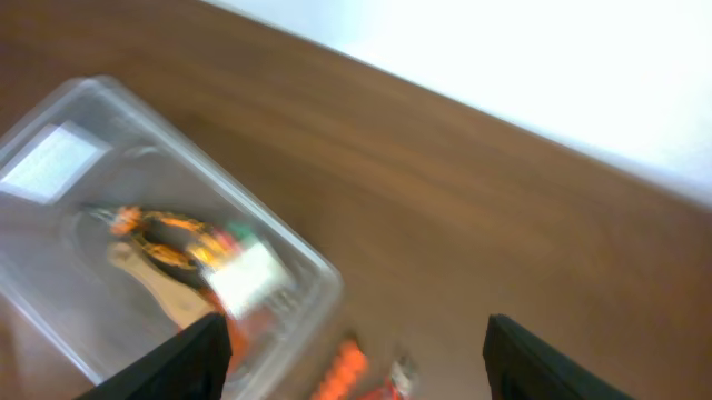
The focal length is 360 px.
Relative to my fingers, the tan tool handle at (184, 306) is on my left.
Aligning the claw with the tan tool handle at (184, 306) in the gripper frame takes 17.5 cm left and 18.3 cm down.
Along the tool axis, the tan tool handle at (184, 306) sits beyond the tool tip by 21.7 cm.
